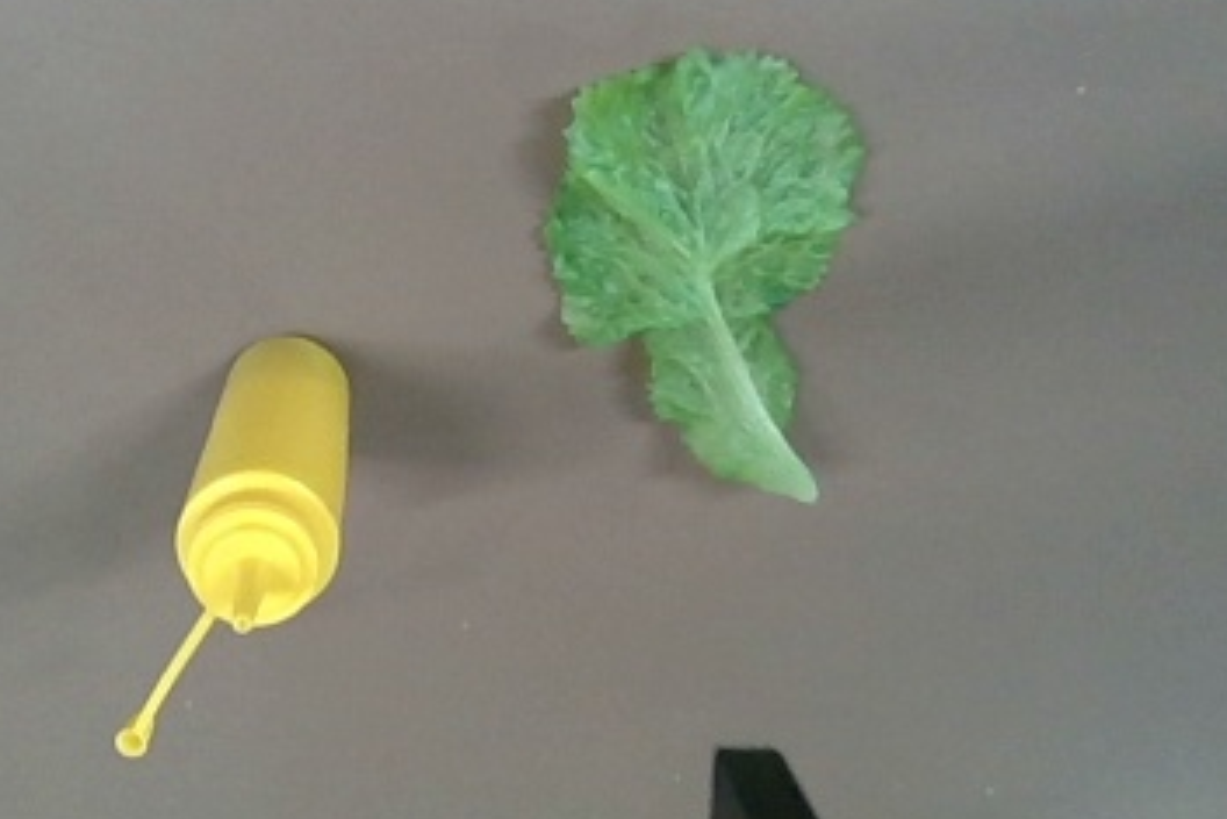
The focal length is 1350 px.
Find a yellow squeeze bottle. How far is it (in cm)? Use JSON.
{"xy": [256, 534], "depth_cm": 38.2}
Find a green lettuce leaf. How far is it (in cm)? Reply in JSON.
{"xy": [698, 214], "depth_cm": 48.5}
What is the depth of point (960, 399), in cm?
53.0
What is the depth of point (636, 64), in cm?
49.2
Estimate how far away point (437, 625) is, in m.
0.56
